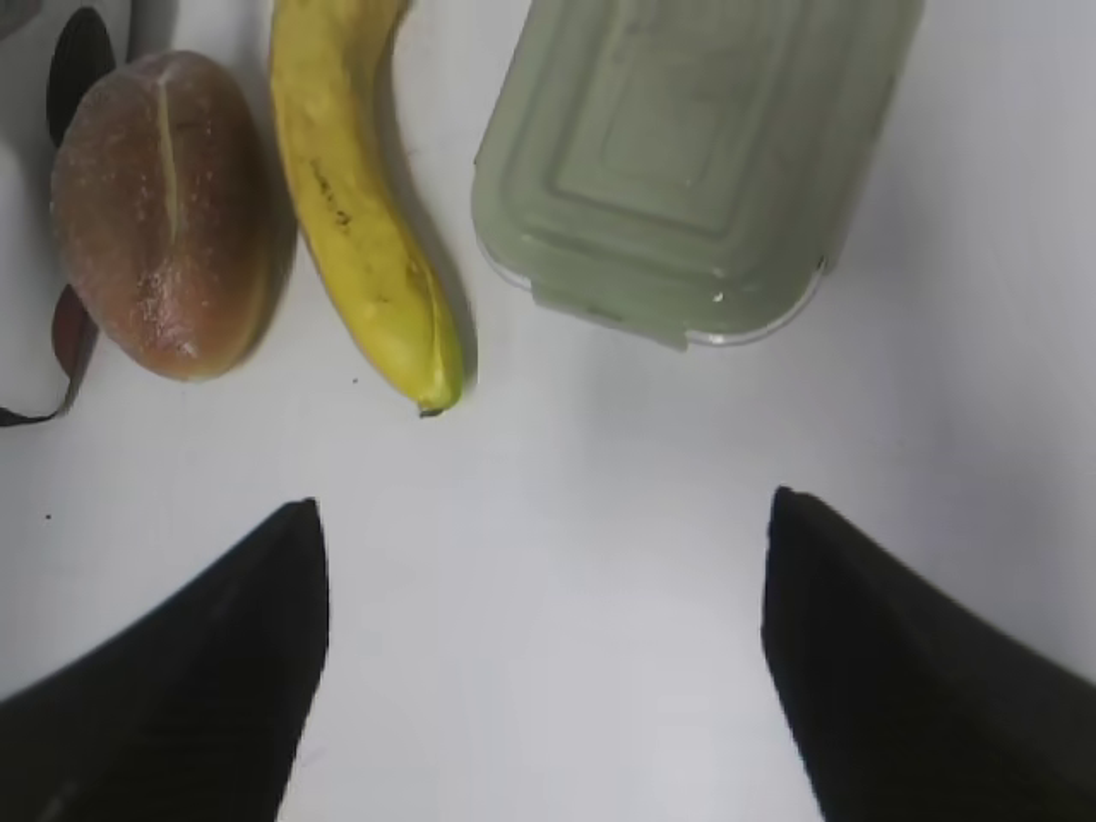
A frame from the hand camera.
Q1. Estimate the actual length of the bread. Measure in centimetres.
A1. Approximately 10.7 cm

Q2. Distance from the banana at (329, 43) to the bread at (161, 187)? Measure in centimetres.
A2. Approximately 7.3 cm

